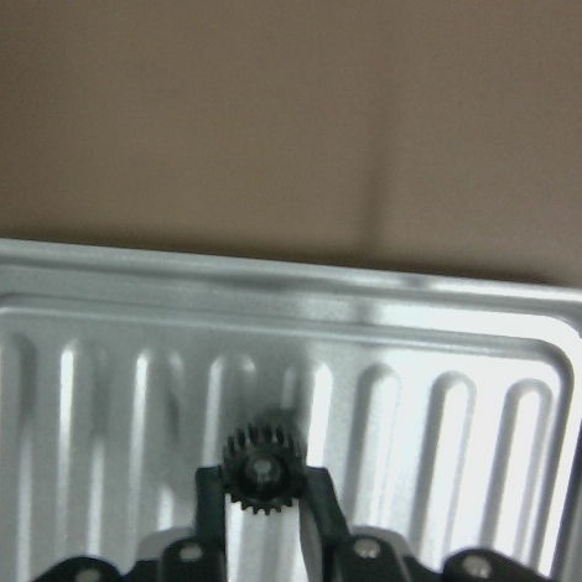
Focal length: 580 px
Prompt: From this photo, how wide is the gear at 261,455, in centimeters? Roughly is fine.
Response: 2 cm

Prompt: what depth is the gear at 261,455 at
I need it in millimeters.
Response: 152 mm

